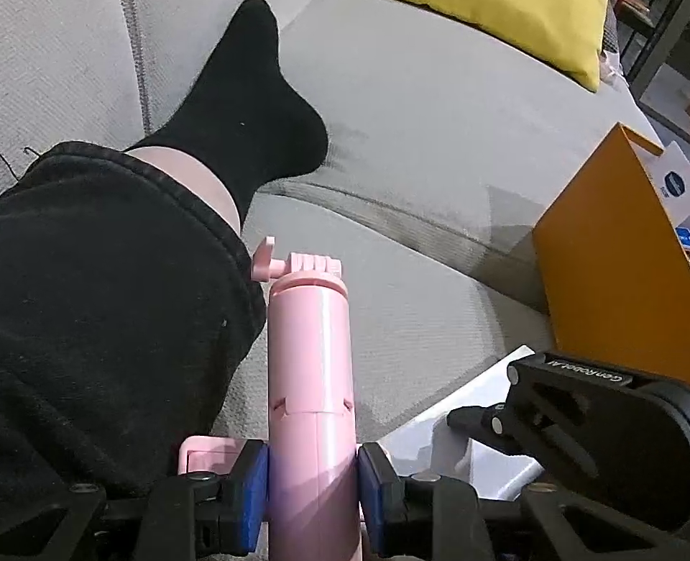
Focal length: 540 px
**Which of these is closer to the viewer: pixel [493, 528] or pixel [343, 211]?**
pixel [493, 528]

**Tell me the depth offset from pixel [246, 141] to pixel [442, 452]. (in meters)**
-0.07 meters

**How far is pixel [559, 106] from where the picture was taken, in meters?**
0.64 meters

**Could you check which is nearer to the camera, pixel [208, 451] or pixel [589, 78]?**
pixel [208, 451]

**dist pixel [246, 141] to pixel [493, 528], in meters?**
0.31 meters

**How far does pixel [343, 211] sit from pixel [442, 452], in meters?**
0.19 meters

